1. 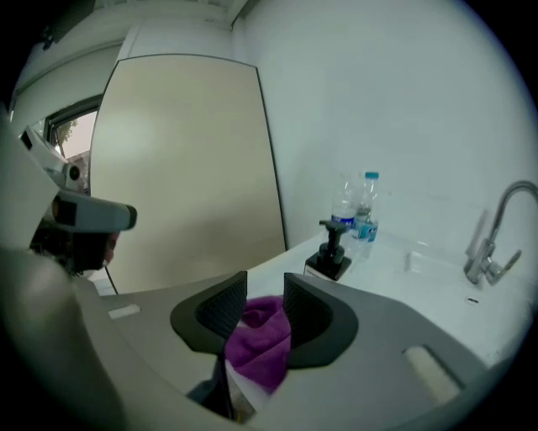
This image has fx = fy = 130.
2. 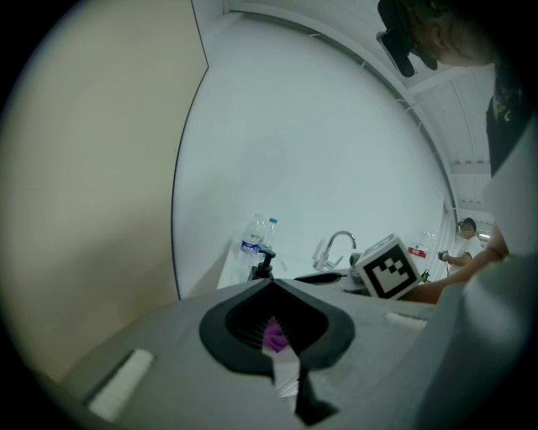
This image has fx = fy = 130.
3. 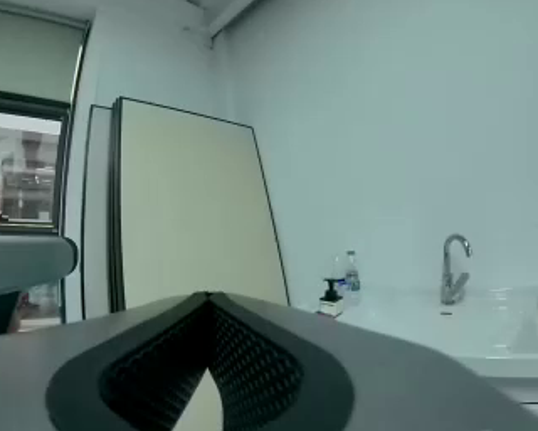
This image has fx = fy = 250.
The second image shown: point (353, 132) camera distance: 69 cm
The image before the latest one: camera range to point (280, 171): 63 cm
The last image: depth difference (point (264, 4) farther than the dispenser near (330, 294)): 48 cm
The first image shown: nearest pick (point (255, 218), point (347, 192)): point (347, 192)
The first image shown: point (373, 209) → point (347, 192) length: 16 cm
